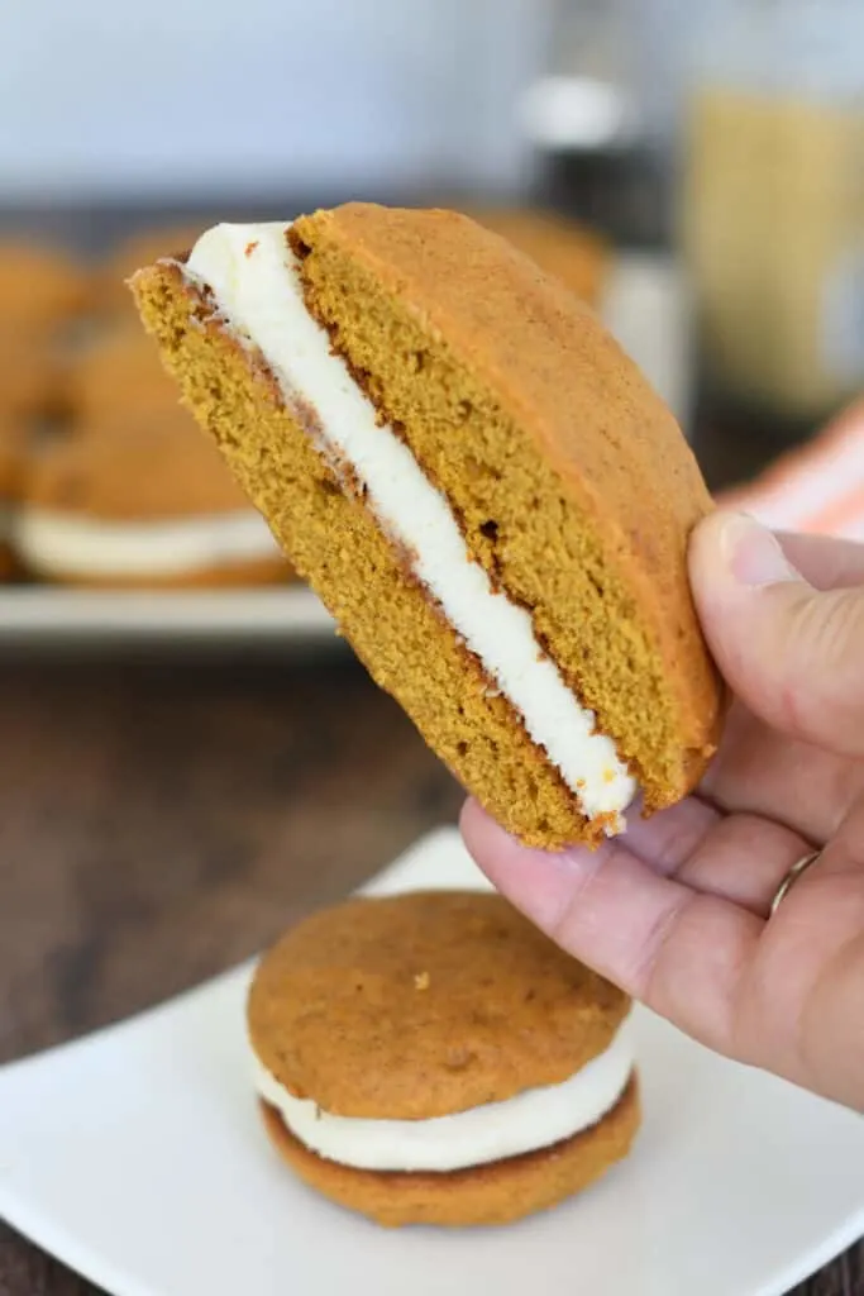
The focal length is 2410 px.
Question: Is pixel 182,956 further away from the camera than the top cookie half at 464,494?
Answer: yep

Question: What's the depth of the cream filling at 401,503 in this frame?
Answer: I'd say 24.7 cm.

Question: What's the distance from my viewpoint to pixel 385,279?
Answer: 23.1 cm, roughly.

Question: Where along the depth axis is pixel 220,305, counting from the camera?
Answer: 24.7 cm or so.

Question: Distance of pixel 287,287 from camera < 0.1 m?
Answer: nope

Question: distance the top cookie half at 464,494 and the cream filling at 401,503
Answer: Close to 0.9 cm.

